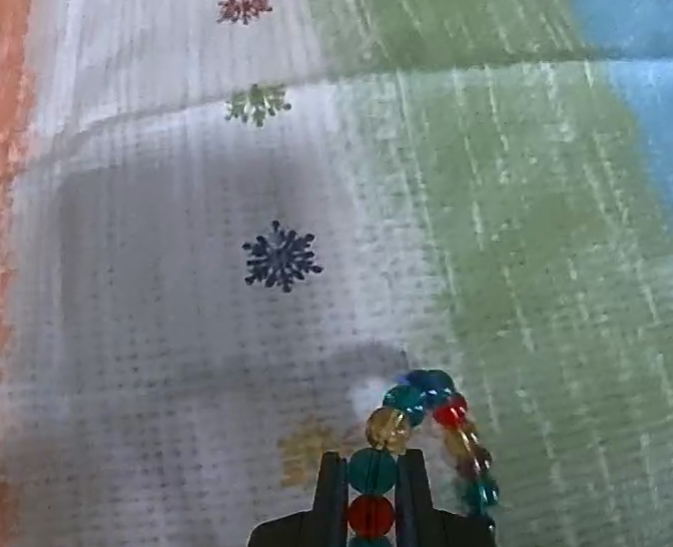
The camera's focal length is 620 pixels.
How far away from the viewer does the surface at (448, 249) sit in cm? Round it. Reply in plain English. Measured from the camera, the surface at (448, 249) is 19 cm away.
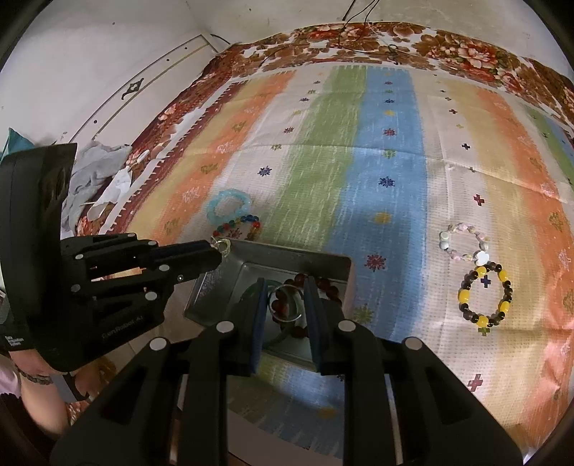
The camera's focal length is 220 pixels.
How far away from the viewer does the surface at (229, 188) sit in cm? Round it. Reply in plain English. Measured from the camera, the surface at (229, 188) is 36 cm away.
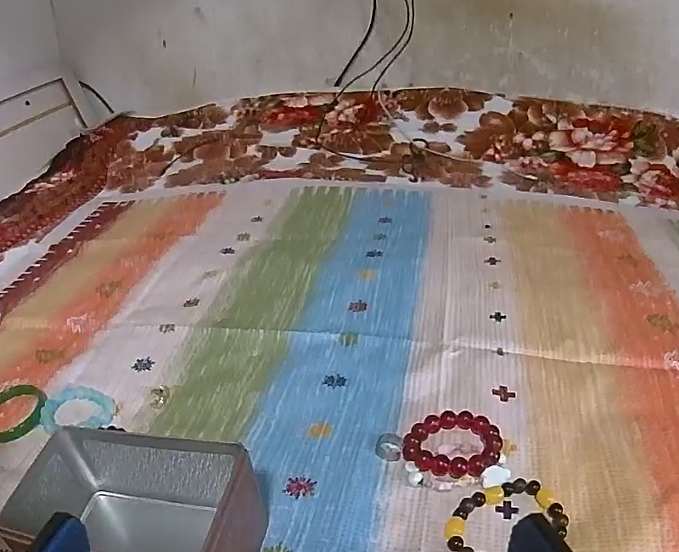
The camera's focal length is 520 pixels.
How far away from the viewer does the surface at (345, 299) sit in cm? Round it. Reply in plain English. Measured from the camera, the surface at (345, 299) is 57 cm away.
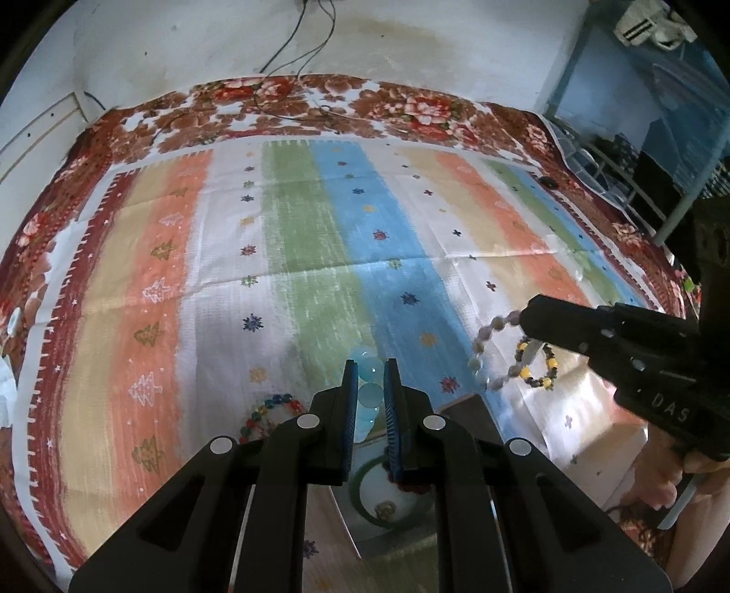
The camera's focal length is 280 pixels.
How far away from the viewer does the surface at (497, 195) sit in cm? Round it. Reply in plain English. Measured from the camera, the surface at (497, 195) is 61 cm away.
